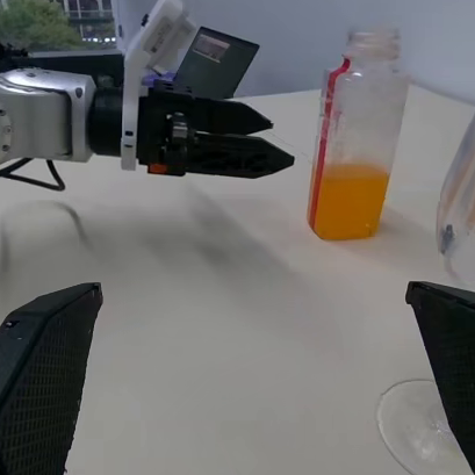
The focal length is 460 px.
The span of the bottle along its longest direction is 162 millimetres.
